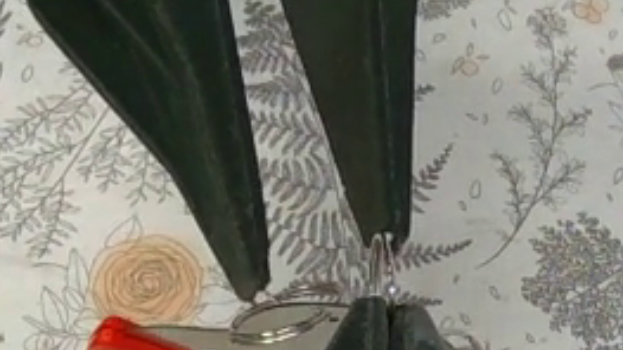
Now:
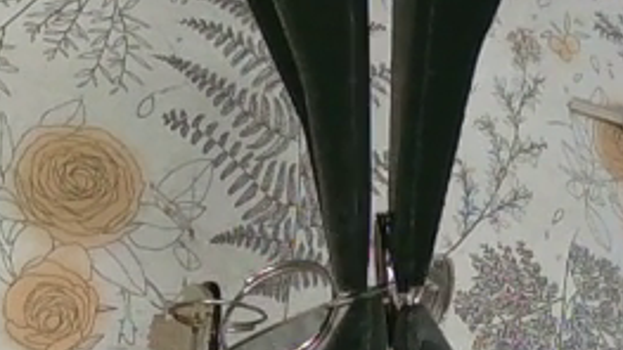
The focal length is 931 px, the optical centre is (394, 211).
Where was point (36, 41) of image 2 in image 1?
[90, 180]
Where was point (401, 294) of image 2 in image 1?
moved
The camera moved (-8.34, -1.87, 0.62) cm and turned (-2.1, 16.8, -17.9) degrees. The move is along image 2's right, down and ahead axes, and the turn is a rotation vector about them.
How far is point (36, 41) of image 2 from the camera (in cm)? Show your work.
Same point in image 1: (90, 180)
Lens distortion: small
Without the rotation = (90, 180) rotated by (2.1, -16.8, 17.9) degrees = (-216, -15)
Disparity in x = -216 - 36 = -252 px
Pixels from centre = -216 - 394 = -610 px
Depth = (focal length * move right - pixels from centre * move ahead) / disparity = (931 * (-8.34) - (-610) * 0.62) / (-252) = (-7764.54 - (-378.2)) / (-252) = -7386.34 / (-252) = 29.3 cm
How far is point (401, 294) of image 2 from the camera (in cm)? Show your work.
Same point in image 1: it moved, so can't triangulate
Estimated depth: about 14.7 cm
